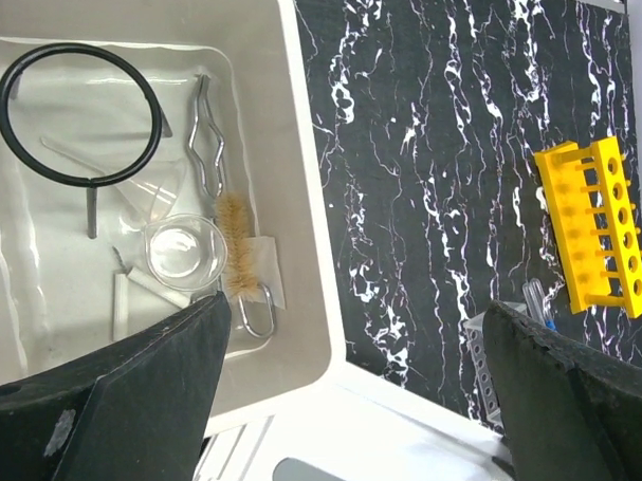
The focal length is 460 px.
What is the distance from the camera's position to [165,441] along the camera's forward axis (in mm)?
103

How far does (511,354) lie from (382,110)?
0.426 metres

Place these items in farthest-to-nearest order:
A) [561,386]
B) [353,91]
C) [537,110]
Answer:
1. [537,110]
2. [353,91]
3. [561,386]

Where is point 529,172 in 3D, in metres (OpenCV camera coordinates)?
(0.281, -0.091, 0.595)

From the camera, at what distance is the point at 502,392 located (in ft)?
0.400

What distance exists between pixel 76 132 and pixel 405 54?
1.133ft

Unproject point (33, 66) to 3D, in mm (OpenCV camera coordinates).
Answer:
(-217, -132, 365)

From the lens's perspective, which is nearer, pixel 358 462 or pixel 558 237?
pixel 358 462

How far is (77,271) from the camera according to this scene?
0.377 meters

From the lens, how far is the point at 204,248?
40.6 centimetres

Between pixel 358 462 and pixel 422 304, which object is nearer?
pixel 358 462

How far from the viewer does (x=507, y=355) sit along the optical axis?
0.382 feet

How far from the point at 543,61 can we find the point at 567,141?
0.116 meters

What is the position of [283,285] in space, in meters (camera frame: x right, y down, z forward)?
(-0.028, 0.036, 0.363)

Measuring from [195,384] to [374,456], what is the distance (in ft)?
1.173

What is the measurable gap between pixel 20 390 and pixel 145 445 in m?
0.027

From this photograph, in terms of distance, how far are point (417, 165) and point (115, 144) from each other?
307 millimetres

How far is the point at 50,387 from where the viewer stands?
0.077 m

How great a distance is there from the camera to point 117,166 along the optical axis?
391mm

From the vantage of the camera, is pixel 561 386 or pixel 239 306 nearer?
pixel 561 386

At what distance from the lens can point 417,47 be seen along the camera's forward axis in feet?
1.720

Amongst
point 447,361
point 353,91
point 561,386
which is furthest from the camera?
point 447,361

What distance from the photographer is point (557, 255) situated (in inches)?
24.20
